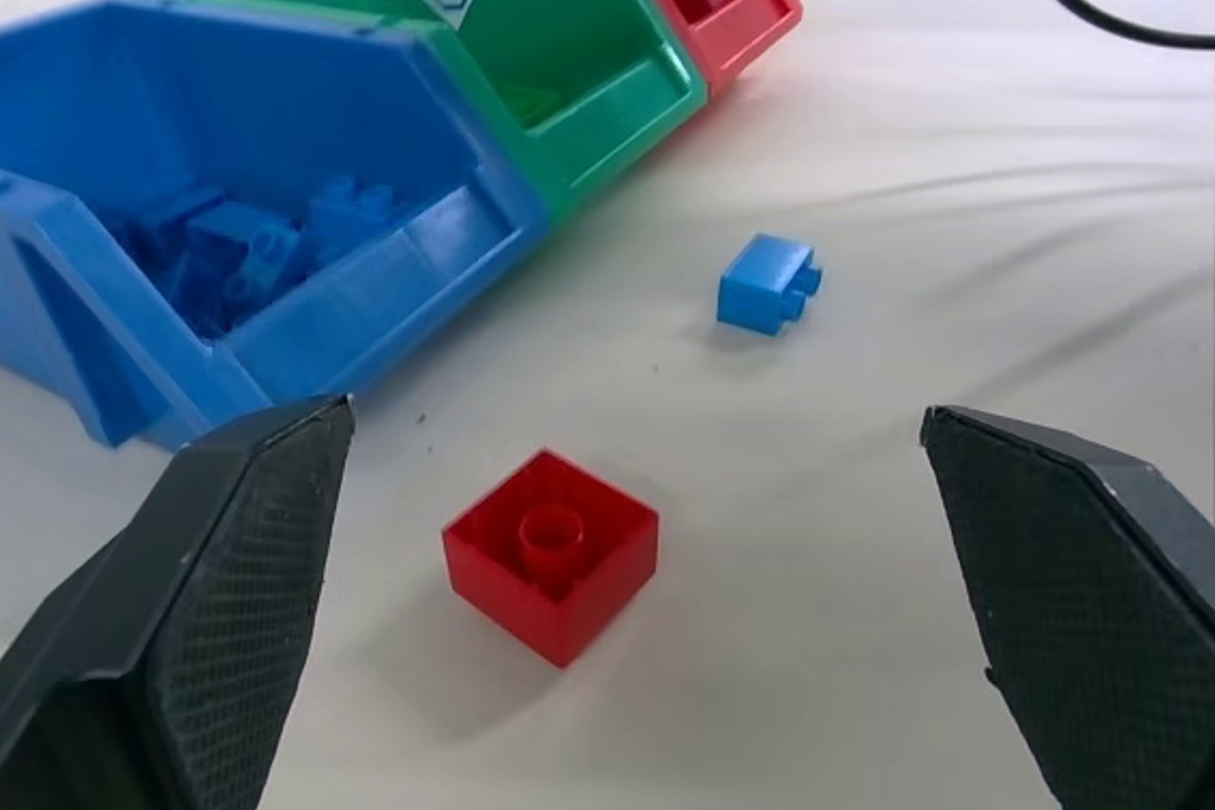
Prompt: Pretend the robot grabs the blue block near (768, 286) and brings it to the red block near (553, 549). Does the gripper carry it left or right in the frame?
Response: Left

Prompt: Does the red block near (553, 549) measure under 0.017 meters across?
Response: No

Prompt: The blue block near (768, 286) stays where it is. Does the red block near (553, 549) need to move up or down in the image to get there?
Response: Up

Prompt: Is the blue block near (768, 286) too wide for the fingers, given they open to 0.04 meters?
Response: No

